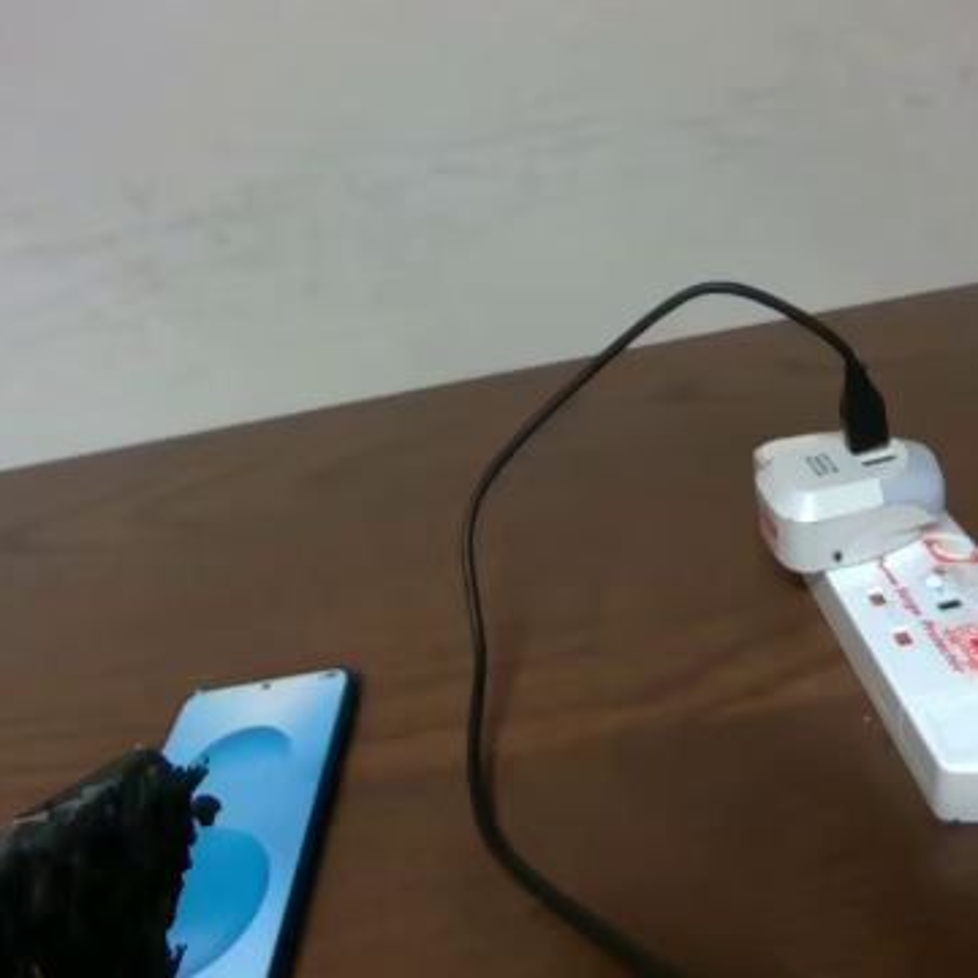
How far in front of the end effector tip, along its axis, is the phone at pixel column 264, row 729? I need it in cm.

19.2 cm

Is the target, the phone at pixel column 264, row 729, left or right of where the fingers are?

Left

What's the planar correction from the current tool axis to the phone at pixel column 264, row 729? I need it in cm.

Left 12.6 cm, down 15.2 cm

